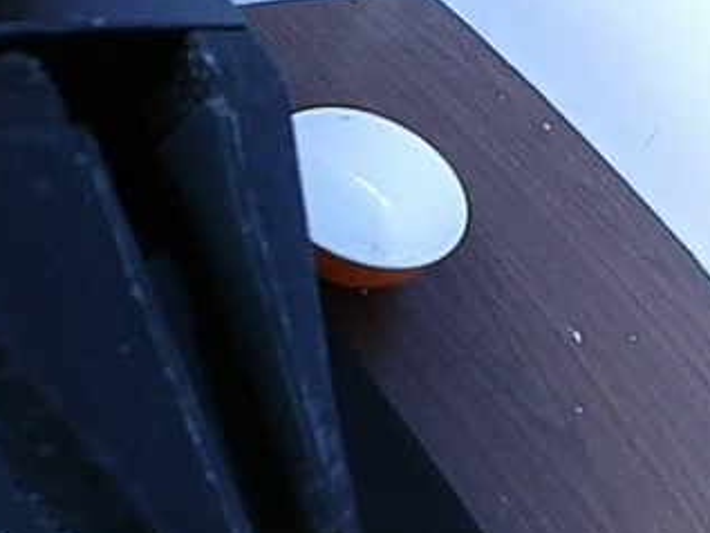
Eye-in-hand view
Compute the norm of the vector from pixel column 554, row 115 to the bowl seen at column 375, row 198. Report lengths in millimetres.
250 millimetres
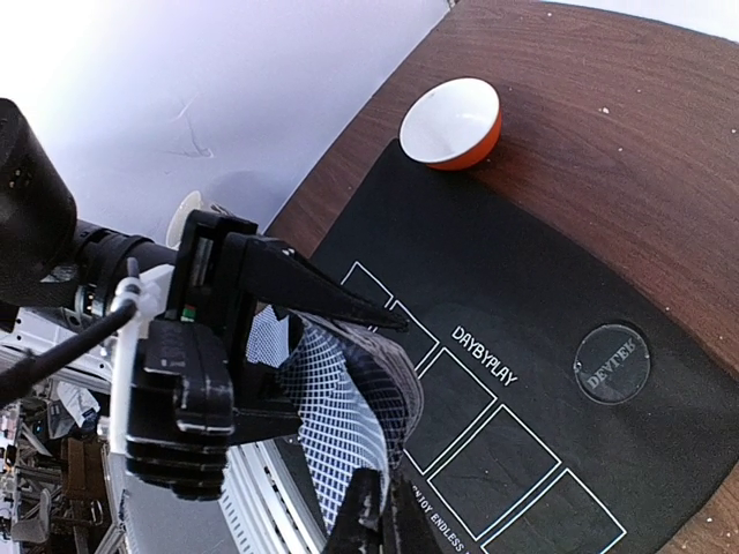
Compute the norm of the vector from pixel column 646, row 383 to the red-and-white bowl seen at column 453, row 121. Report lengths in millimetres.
337 millimetres
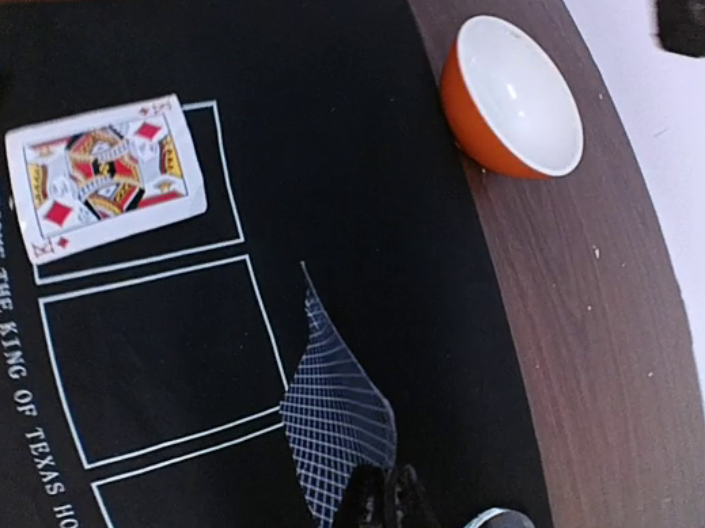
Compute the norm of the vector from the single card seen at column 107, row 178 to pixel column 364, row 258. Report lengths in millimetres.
130 millimetres
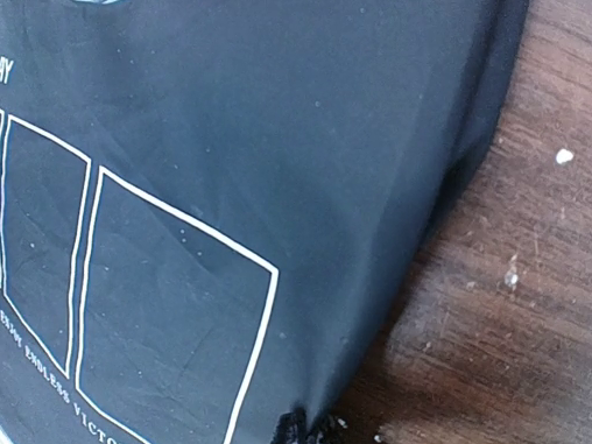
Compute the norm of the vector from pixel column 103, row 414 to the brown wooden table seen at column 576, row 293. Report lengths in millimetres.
164 millimetres
